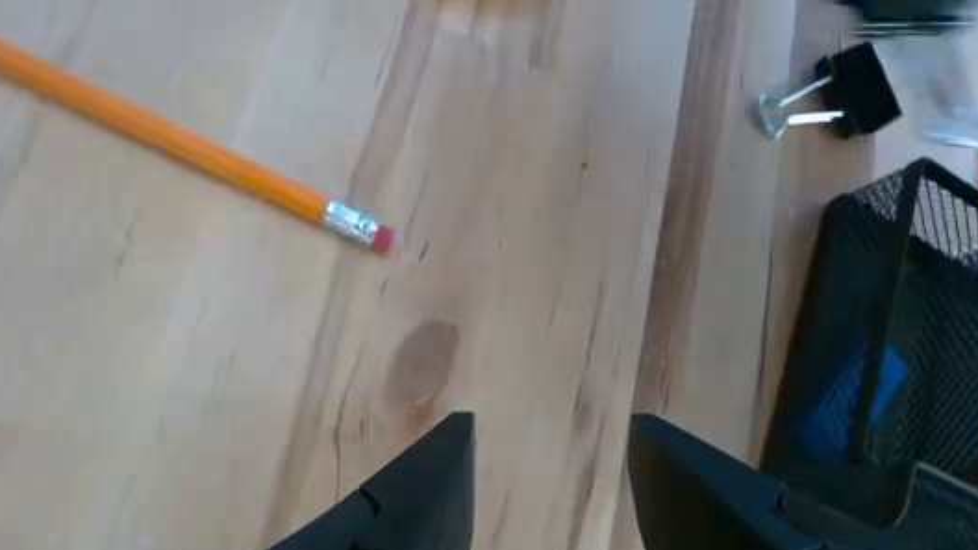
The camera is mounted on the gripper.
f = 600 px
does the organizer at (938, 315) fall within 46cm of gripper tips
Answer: yes
